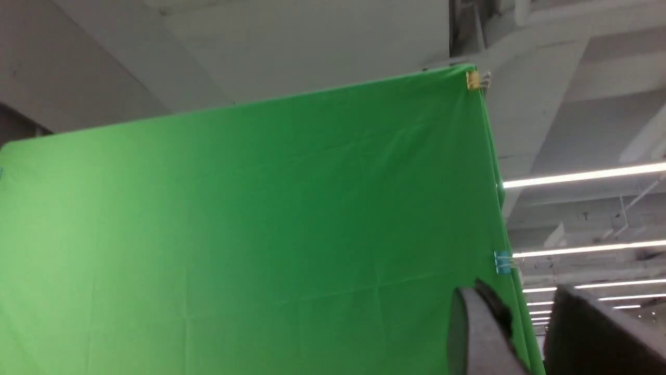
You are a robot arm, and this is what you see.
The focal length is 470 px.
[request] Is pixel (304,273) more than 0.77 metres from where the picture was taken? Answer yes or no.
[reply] no
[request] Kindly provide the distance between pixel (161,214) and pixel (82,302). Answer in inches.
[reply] 3.7 inches
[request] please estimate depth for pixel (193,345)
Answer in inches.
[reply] 13.9 inches
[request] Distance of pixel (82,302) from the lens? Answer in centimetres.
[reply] 38.9 centimetres
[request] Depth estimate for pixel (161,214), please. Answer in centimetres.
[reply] 40.0 centimetres
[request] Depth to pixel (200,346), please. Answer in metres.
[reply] 0.352 metres
